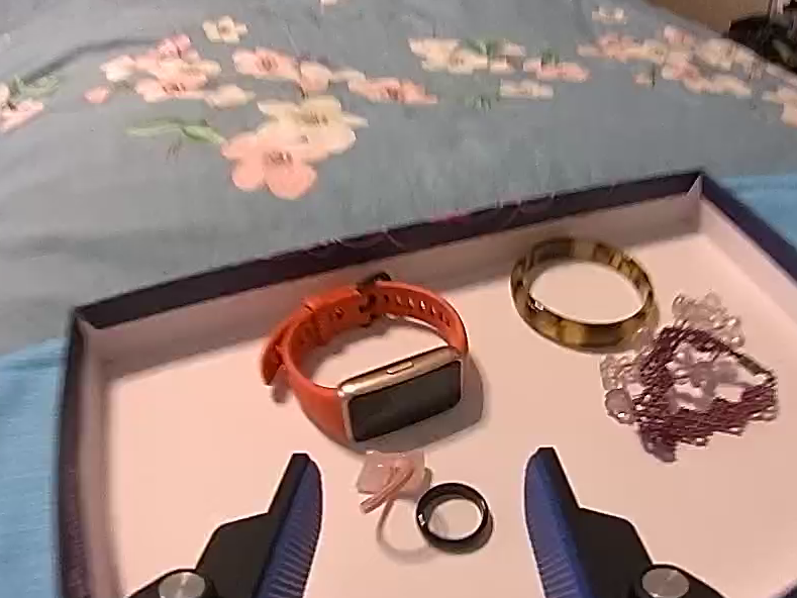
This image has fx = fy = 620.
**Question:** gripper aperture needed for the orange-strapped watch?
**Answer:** 67 mm

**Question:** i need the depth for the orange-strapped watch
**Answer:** 202 mm

